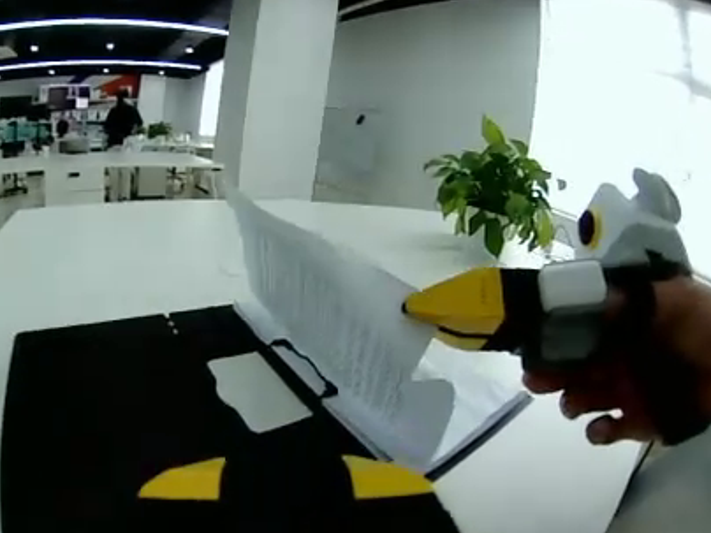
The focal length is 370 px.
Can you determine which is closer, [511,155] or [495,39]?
[511,155]

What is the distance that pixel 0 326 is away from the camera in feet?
0.888

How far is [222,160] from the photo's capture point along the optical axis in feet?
9.617

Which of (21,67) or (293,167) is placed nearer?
(293,167)

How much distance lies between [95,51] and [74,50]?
15.66 inches

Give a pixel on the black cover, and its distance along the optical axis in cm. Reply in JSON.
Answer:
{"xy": [108, 417], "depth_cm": 22.3}

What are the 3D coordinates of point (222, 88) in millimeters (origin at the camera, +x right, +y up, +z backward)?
(-1110, 1614, -2886)

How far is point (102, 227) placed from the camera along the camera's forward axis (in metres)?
0.658

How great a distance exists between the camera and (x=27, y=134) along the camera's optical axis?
129.30 inches

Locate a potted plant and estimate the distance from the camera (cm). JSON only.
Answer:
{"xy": [493, 194], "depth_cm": 92.2}

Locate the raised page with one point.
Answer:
[326,301]

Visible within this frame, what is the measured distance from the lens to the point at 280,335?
385mm

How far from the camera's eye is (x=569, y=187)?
221.0 cm

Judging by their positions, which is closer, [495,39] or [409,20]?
[495,39]

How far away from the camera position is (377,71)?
335.2cm

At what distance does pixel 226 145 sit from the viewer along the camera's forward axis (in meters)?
2.870

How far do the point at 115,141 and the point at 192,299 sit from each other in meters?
4.182

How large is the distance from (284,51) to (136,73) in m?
4.538

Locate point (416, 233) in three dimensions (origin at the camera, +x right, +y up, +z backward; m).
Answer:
(0.189, 0.103, -1.133)

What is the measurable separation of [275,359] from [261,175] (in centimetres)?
275.5
